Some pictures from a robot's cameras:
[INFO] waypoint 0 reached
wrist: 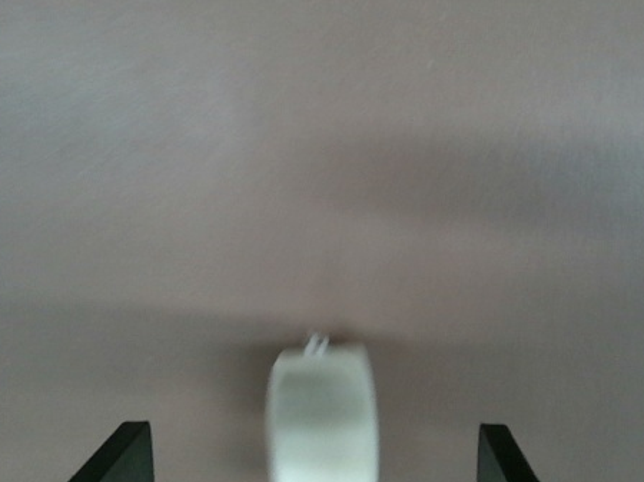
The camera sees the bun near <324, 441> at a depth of 186 mm.
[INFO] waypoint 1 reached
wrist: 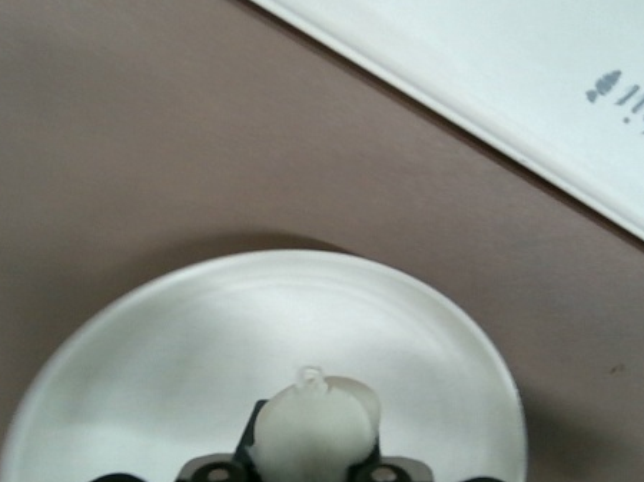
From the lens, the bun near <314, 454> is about 121 mm away.
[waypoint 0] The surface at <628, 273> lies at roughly 209 mm from the camera.
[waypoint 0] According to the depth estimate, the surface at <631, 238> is 206 mm from the camera.
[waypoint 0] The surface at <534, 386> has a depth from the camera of 217 mm.
